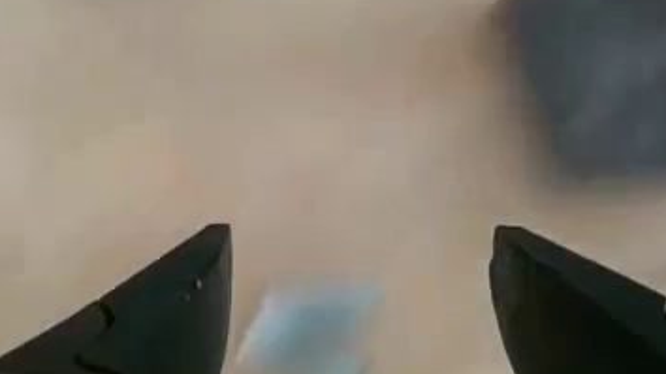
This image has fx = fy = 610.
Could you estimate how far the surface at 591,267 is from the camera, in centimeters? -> It's 9.0 cm away.
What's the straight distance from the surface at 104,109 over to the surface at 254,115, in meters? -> Roughly 0.070 m.
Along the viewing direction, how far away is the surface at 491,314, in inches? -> It's roughly 12.6 in from the lens.
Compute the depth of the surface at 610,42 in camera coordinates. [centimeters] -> It's about 36.6 cm away.
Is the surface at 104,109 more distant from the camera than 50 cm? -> no
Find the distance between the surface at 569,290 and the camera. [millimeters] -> The camera is 82 mm from the surface at 569,290.
